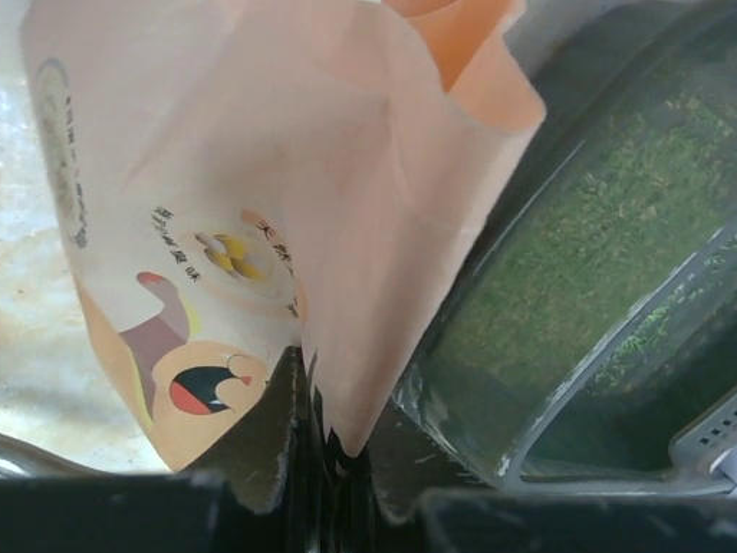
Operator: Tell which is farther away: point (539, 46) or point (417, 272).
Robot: point (539, 46)
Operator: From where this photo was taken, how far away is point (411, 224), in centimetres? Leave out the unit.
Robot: 8.4
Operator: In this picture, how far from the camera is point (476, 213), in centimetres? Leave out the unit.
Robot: 8.1
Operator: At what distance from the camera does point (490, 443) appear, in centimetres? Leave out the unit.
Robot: 26.5
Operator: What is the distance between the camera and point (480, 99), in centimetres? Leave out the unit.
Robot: 7.9
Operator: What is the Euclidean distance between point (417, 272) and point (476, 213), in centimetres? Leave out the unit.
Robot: 1.1
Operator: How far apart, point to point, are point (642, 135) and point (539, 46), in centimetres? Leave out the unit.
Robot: 7.8
